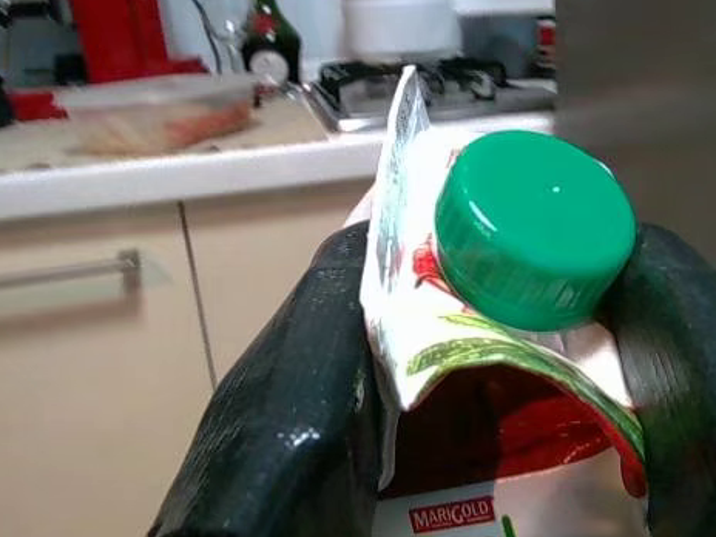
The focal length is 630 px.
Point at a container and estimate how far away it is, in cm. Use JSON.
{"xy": [158, 114], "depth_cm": 58.9}
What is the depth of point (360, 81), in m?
0.85
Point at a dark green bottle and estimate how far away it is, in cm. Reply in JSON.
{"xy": [270, 47], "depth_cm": 100.3}
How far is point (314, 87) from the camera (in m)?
1.00
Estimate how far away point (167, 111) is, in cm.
59.9
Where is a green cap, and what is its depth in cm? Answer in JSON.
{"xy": [534, 224], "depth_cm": 7.9}
